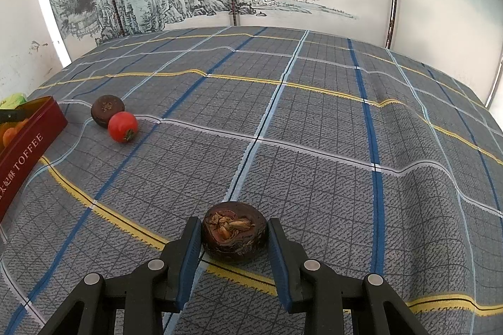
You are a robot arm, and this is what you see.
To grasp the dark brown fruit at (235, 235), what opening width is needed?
roughly 35 mm

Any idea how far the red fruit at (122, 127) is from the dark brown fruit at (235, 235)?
roughly 150 mm

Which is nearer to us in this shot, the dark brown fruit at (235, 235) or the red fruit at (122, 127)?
the dark brown fruit

